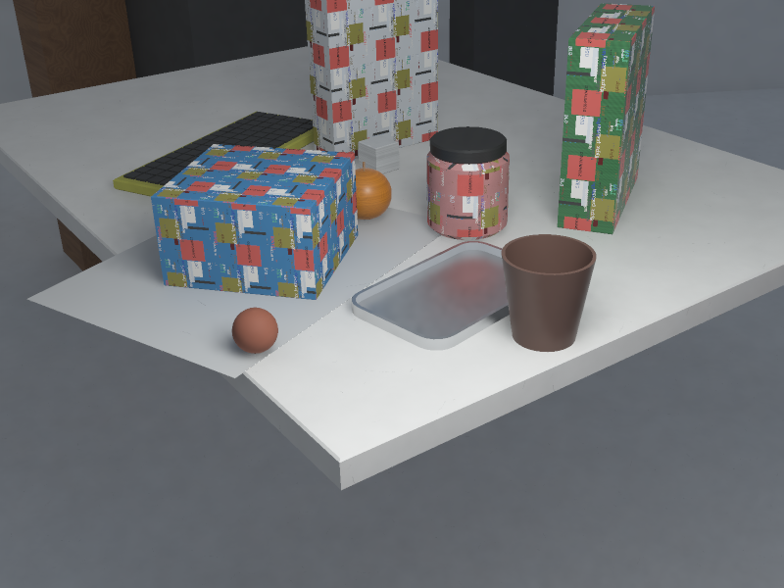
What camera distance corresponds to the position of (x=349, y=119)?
48.99 inches

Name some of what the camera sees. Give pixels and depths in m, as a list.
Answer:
- cube [379,154]: 1.206 m
- cup [547,296]: 0.803 m

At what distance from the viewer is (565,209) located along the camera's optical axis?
3.453 ft

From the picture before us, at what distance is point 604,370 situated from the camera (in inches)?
92.78

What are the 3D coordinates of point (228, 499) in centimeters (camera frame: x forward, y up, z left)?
(196.8, -41.6, 33.0)

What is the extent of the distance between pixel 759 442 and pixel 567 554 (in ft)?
1.864

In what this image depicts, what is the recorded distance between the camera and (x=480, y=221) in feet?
3.371

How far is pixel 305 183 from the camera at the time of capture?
3.080 feet

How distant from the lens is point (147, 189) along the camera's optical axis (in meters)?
1.169

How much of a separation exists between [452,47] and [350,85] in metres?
1.544

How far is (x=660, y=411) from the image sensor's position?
7.230 ft

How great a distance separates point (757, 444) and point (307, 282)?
1.488 meters

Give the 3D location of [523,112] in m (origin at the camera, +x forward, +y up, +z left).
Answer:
(1.432, 0.268, -0.194)

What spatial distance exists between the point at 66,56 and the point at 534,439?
5.242ft

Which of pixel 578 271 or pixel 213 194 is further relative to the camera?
pixel 213 194

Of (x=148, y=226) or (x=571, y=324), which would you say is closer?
(x=571, y=324)

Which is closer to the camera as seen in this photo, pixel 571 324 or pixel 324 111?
pixel 571 324

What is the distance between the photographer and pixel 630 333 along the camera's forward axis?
86.8cm
